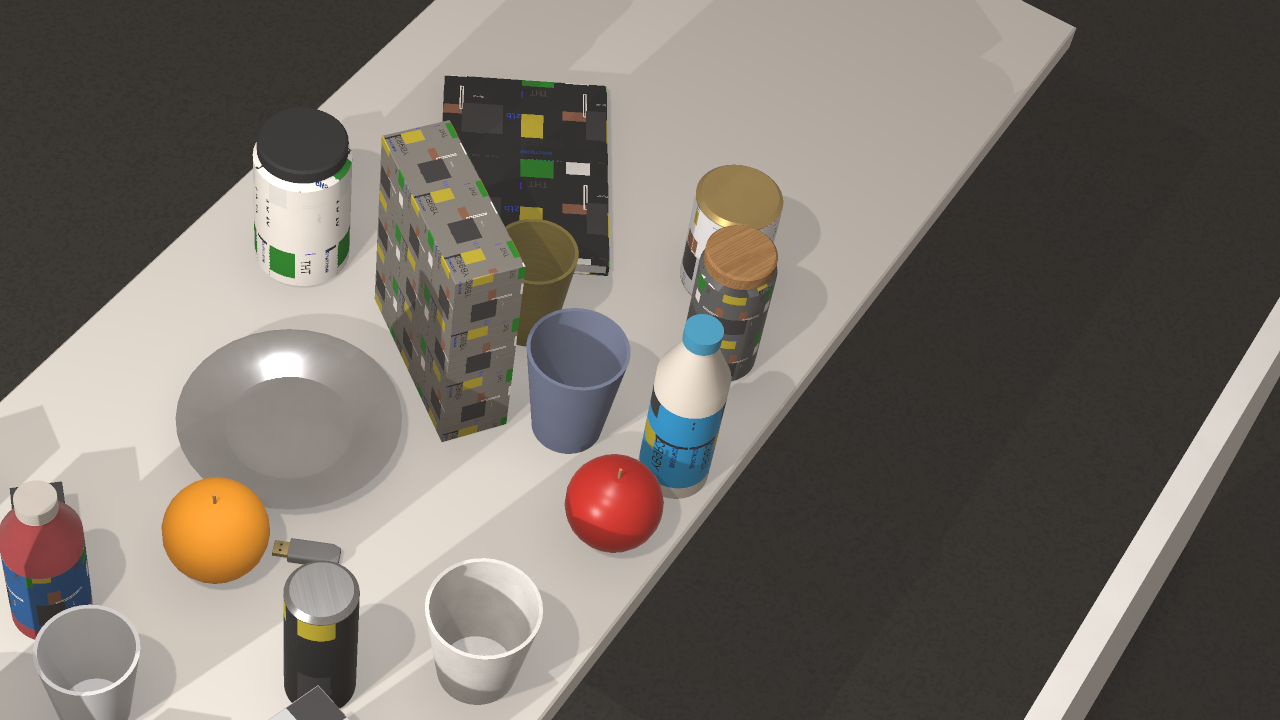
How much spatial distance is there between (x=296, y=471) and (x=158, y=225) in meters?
1.044

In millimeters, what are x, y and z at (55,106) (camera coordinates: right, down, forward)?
(-734, -318, 2878)

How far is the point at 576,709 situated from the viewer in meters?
2.438

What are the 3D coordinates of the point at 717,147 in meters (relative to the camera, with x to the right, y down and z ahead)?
(0.071, -0.194, 2.093)

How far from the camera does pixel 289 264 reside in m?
1.907

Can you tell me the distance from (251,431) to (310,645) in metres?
0.278

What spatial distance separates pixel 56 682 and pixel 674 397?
0.500 meters

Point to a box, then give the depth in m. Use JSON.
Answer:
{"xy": [447, 279], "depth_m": 1.713}

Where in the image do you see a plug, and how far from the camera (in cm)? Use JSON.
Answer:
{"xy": [306, 551], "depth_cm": 176.4}

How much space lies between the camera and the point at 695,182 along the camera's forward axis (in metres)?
2.063

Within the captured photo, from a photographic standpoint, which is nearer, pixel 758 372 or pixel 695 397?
pixel 695 397

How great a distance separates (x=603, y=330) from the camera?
72.03 inches

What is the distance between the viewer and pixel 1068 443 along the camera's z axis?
273.9 centimetres

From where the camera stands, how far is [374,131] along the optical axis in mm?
2055

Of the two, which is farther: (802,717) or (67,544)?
(802,717)

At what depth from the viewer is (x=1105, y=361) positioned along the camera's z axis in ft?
9.270

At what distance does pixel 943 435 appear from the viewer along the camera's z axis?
2724 millimetres

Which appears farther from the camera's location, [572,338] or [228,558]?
[572,338]

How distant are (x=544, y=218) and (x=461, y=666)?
0.490m
